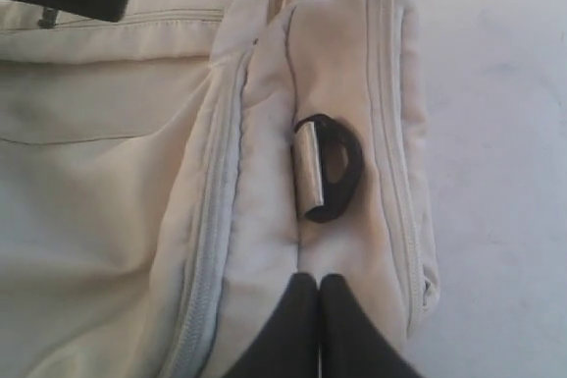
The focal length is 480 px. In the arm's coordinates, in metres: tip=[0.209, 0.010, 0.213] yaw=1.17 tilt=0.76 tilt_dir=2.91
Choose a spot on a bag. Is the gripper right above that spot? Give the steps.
Bag: at (183, 73)
Where the gripper would land: (359, 357)
Gap right in the image ~ -0.116 m
Gap up in the image ~ 0.186 m
Image right, in the arm's axes = (cos(yaw), sin(yaw)) = (cos(1.17), sin(1.17)) = (0.390, 0.921)
Image up, in the arm's axes = (-sin(yaw), cos(yaw)) = (-0.921, 0.390)
Move = gap right * image right + gap up * image up = -0.116 * (0.390, 0.921) + 0.186 * (-0.921, 0.390) = (-0.217, -0.034) m
New position = tip + move = (0.209, 0.010) + (-0.217, -0.034) = (-0.008, -0.024) m
Distance to move = sqrt((-0.217)**2 + (-0.034)**2) = 0.220 m
Lined up (within 0.02 m)? 0.220 >= 0.02, so no
